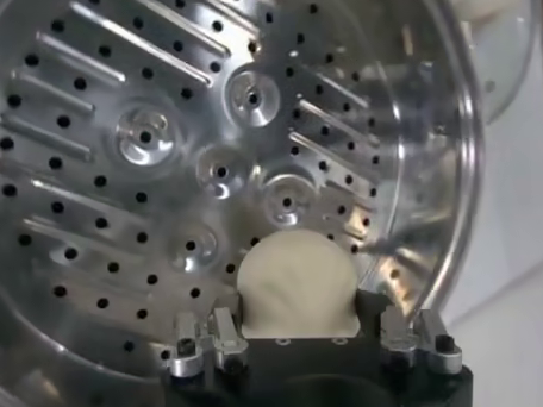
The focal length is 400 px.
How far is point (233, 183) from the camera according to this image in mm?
258

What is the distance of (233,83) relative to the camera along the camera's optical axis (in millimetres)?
249

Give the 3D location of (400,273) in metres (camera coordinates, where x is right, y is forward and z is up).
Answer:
(0.090, 0.272, -0.049)

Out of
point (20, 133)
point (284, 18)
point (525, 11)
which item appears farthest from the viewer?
point (525, 11)

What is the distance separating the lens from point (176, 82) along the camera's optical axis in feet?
0.780

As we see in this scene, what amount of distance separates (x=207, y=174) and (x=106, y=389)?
0.143 metres

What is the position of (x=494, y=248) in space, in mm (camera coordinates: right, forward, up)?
(321, 552, -64)

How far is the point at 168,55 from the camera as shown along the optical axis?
23.4 cm

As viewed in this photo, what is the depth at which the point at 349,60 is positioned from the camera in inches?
10.86

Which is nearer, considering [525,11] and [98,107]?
[98,107]

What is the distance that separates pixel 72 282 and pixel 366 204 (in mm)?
201

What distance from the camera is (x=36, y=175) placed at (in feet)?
0.716

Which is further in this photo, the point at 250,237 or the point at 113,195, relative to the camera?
the point at 250,237

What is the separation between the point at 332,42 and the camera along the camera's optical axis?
27.0cm

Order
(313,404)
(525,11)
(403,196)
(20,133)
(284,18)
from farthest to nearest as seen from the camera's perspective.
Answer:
(525,11) > (403,196) > (284,18) > (20,133) > (313,404)

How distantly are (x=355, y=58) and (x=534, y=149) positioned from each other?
0.434 meters

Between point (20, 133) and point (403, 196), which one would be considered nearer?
point (20, 133)

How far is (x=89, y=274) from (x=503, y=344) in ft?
1.650

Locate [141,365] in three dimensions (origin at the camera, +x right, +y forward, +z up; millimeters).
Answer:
(-83, 251, -103)

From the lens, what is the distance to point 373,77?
28.2 cm

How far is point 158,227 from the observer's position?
0.245m

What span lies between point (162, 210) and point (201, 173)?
33 millimetres

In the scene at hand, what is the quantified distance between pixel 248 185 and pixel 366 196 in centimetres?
9.1
